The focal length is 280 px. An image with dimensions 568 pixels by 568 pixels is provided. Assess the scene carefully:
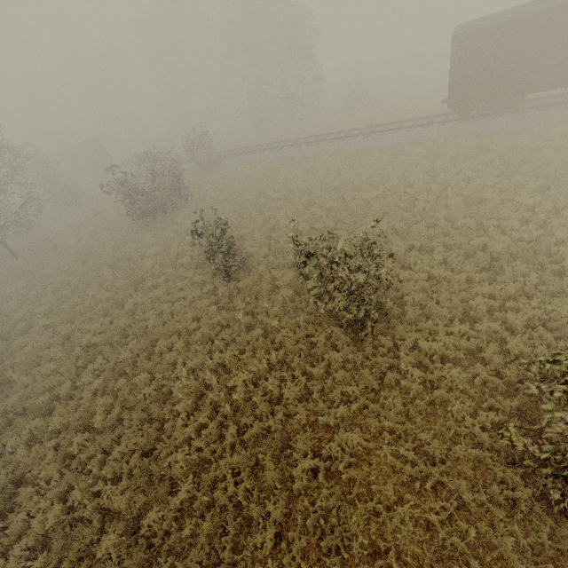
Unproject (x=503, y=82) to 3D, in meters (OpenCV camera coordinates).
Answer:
(12.56, -11.54, 16.23)

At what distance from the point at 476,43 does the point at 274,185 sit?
13837mm

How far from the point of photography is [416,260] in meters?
11.1

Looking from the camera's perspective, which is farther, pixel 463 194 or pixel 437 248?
pixel 463 194

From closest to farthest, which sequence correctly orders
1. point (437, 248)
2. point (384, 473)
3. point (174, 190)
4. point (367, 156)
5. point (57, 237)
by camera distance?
point (384, 473) < point (437, 248) < point (367, 156) < point (174, 190) < point (57, 237)

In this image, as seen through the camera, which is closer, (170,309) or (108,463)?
(108,463)

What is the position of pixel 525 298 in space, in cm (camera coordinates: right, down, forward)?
(736, 45, 865)

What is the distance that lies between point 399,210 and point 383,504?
11.9m

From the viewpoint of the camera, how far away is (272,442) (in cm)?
786

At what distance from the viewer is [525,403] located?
263 inches

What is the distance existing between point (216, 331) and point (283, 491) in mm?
6010

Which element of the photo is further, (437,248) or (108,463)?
(437,248)

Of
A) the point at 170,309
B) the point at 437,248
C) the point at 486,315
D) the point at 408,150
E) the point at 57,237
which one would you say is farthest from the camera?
the point at 57,237

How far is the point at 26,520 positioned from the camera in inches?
318

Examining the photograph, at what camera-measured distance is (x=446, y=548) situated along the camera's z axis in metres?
5.46

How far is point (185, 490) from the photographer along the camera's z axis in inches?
296

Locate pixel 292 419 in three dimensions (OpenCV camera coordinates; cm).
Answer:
(24, 390, 818)

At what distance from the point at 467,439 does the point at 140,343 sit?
11724 mm

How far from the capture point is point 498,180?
522 inches
